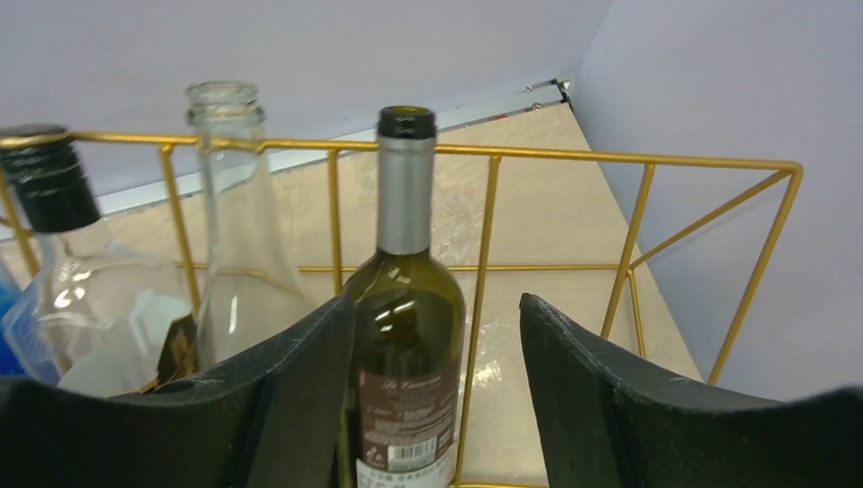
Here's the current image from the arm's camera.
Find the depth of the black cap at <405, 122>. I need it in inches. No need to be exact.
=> 8
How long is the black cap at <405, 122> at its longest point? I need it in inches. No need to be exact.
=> 1
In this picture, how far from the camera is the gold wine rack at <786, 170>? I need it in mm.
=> 237
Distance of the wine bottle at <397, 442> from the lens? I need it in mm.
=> 255
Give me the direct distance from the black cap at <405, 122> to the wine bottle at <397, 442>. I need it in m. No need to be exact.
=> 0.18
